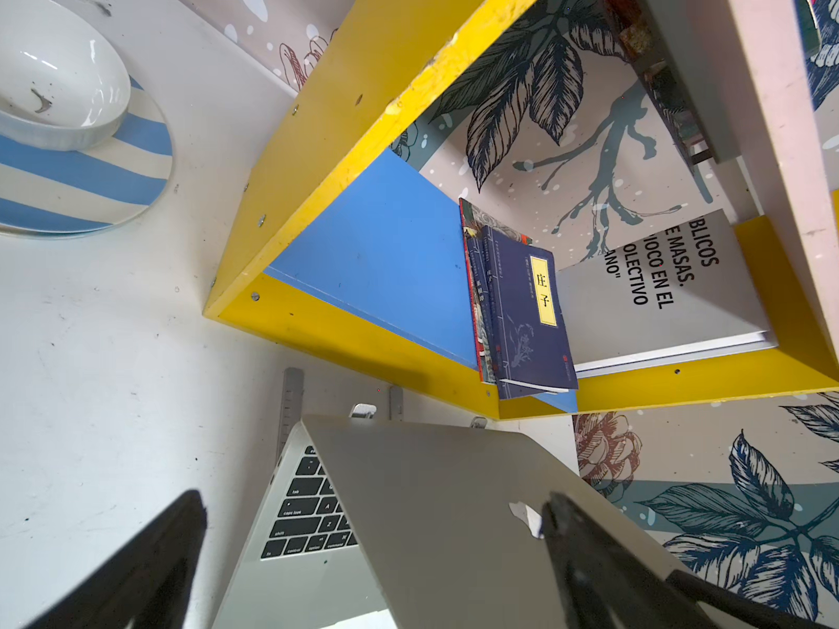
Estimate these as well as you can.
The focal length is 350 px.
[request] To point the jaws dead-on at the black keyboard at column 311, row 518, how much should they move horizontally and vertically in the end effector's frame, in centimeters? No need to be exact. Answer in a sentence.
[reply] The gripper should go 5 cm to the left and 19 cm down.
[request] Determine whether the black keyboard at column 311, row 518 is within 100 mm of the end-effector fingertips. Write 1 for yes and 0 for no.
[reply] 0
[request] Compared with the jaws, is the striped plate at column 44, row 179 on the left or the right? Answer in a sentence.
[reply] Measured against the claw, the striped plate at column 44, row 179 lies left.
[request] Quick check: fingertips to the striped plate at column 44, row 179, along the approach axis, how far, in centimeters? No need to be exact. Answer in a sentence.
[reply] The fingertips would draw level with the striped plate at column 44, row 179 after a forward move of 26 cm.
